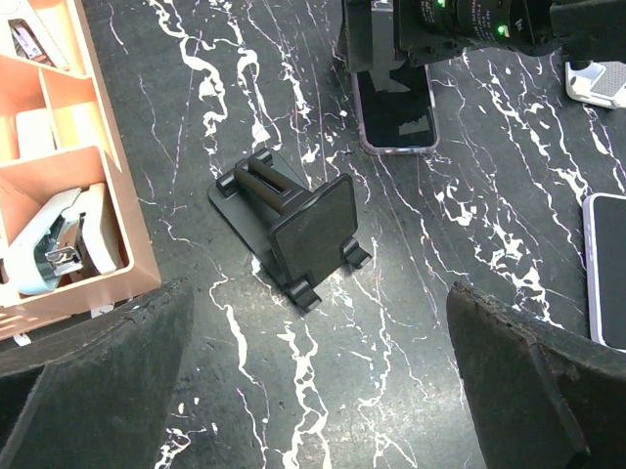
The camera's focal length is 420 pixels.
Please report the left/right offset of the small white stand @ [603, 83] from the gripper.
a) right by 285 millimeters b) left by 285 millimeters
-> a
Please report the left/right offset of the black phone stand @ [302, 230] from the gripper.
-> Left by 13 millimeters
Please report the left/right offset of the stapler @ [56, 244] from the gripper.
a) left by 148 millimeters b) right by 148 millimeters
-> a
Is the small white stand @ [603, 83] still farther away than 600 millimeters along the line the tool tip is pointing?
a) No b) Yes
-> a
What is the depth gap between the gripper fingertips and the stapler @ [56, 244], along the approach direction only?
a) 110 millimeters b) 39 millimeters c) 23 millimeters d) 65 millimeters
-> d
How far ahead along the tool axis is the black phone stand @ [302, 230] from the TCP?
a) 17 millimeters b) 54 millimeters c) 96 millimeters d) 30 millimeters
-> c
